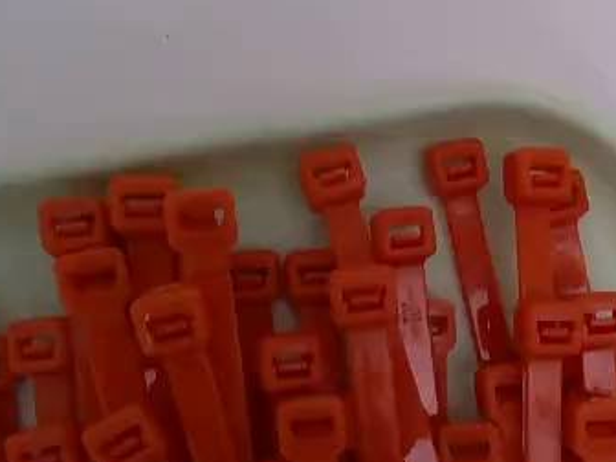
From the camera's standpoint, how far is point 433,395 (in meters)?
0.107

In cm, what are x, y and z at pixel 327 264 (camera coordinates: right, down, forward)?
(0.3, 0.5, 11.1)

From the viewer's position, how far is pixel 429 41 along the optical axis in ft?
0.420

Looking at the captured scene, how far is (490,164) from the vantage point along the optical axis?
0.379ft

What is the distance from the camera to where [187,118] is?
126 mm

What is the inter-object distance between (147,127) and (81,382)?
0.044 metres

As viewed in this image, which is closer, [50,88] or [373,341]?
[373,341]

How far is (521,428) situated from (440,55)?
65mm

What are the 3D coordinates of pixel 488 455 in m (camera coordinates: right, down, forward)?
(0.027, 0.034, 0.104)

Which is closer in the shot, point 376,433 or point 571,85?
point 376,433

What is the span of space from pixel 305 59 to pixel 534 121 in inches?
1.60

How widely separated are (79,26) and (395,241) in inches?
2.52

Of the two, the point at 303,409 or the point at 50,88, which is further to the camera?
the point at 50,88

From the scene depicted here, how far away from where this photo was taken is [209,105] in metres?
0.126

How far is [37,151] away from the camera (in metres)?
0.124

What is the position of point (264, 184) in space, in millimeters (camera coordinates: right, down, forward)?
(-6, -7, 115)

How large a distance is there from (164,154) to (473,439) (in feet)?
0.210

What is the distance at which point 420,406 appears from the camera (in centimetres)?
10.4

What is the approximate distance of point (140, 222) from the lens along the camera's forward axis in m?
0.107

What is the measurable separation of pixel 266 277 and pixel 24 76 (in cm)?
5.3

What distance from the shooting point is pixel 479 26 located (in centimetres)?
12.9
